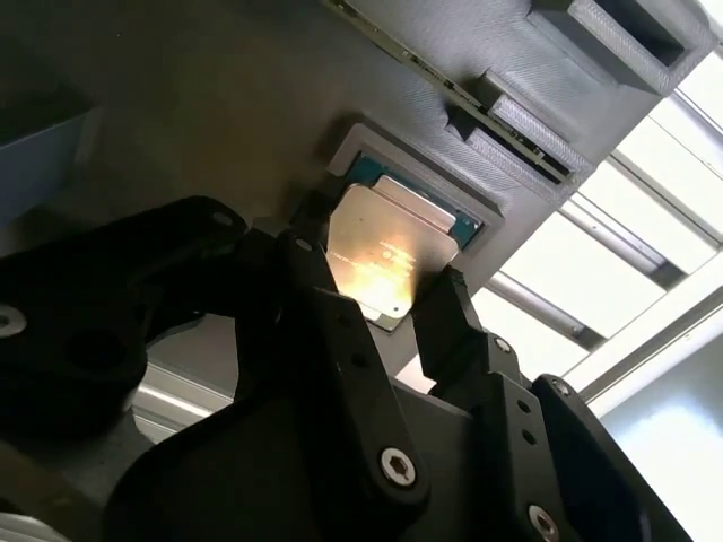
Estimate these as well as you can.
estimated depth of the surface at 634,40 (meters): 0.104
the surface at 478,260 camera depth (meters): 0.161
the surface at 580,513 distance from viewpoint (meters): 0.088
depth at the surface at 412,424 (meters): 0.082
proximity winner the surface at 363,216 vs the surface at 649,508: surface at 649,508
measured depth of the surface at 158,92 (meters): 0.133
